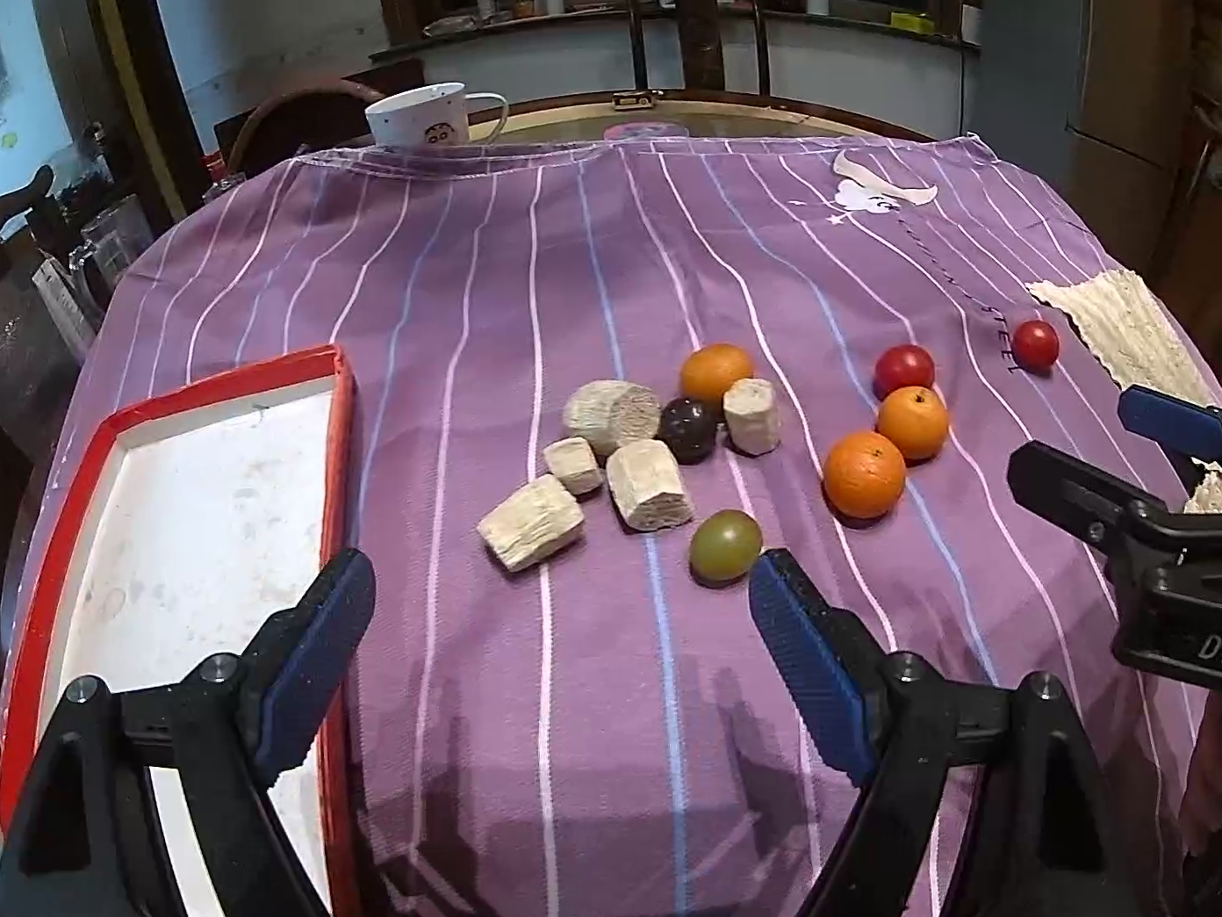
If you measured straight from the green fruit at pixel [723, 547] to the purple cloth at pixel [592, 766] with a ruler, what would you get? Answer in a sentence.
The distance of the green fruit at pixel [723, 547] from the purple cloth at pixel [592, 766] is about 8.9cm.
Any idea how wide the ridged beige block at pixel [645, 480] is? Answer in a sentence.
From the image, the width of the ridged beige block at pixel [645, 480] is estimated at 2.7cm.
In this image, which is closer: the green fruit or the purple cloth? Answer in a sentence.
The nearer to the camera, of the green fruit and the purple cloth, is the purple cloth.
